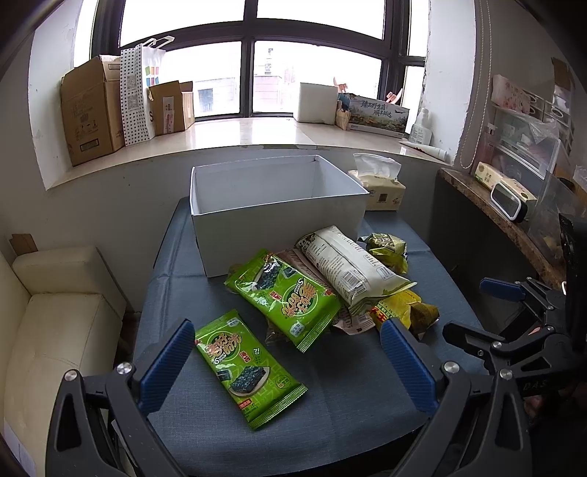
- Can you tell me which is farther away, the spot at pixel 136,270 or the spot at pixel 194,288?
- The spot at pixel 136,270
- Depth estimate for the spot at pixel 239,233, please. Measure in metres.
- 0.319 m
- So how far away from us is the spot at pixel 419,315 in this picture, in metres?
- 0.274 m
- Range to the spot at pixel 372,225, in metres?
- 0.499 m
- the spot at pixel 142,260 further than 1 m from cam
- No
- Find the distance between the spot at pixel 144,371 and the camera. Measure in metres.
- 0.064 m
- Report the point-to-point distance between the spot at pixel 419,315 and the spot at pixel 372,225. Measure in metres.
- 0.272 m
